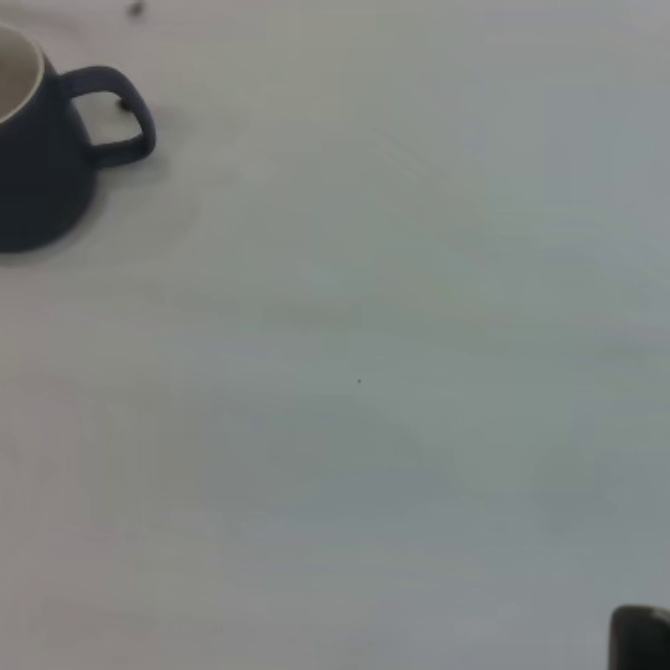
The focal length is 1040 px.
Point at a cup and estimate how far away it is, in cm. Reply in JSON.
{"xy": [7, 146], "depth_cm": 49.0}
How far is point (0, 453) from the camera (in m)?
0.499
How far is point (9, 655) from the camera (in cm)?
45.4
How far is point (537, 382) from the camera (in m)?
0.531
